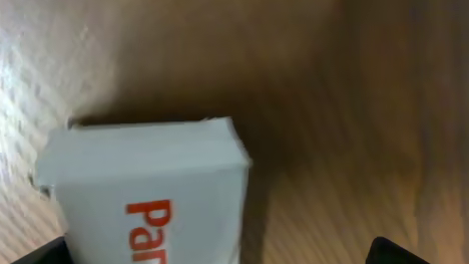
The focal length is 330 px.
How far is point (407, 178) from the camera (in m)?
0.119
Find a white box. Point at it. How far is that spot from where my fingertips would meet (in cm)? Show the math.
Where the fingertips would meet: pixel (216, 256), depth ≈ 9.5 cm
White box: pixel (146, 191), depth ≈ 7.6 cm
Ahead = object depth − fingertip depth = 7.6 − 9.5 = -1.9 cm
Right of the fingertips ≈ -1.6 cm
Down from the fingertips ≈ -2.2 cm
Distance = √(ahead² + right² + down²) = √((-1.9)² + (-1.6)² + (-2.2)²) = 3.3 cm
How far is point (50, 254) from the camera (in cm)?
8.3
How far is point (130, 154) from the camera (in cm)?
8.0
